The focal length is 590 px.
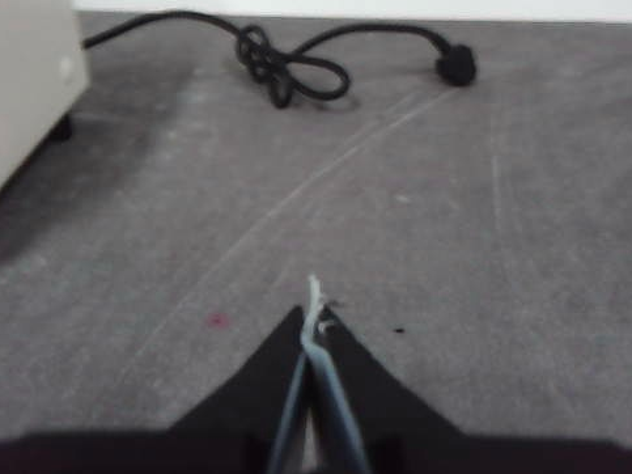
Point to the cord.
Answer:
(288, 63)

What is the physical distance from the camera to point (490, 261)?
0.33 meters

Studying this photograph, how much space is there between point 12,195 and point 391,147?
10.30 inches

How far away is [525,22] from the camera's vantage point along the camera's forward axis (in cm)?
69.1

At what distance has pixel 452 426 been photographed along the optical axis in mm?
85

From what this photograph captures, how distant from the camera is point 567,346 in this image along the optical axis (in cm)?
28.2

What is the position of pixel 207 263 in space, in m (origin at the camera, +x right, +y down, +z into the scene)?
(-0.060, 0.015, 0.328)

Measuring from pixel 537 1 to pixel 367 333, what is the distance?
1.845 ft

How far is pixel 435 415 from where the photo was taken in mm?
87

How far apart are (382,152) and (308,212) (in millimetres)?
97

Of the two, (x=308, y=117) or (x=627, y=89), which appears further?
(x=627, y=89)

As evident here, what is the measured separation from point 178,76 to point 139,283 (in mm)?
292

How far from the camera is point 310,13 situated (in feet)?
2.33

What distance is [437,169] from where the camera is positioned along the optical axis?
0.41 meters

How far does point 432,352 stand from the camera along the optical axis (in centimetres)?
27.8

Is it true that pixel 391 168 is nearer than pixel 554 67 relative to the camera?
Yes

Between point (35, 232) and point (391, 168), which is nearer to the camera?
point (35, 232)

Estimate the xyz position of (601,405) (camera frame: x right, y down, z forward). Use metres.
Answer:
(0.121, 0.071, 0.256)
